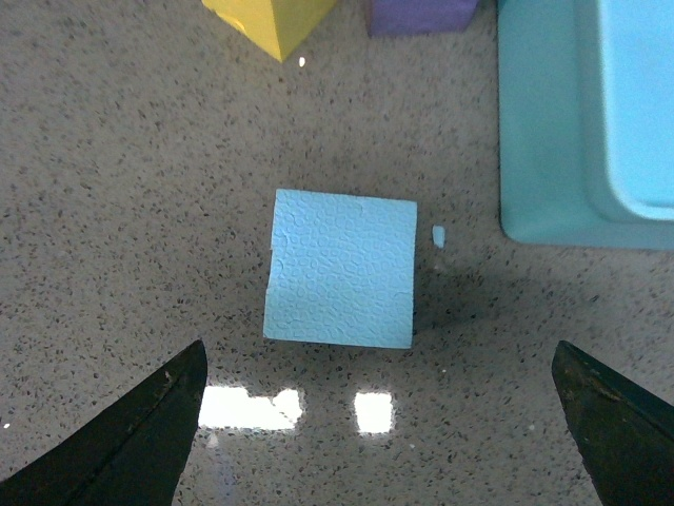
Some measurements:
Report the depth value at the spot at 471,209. 0.227 meters.
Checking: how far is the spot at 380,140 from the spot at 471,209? 0.062 meters.
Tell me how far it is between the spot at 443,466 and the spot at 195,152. 0.210 meters.
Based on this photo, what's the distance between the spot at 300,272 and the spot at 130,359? 0.116 meters.
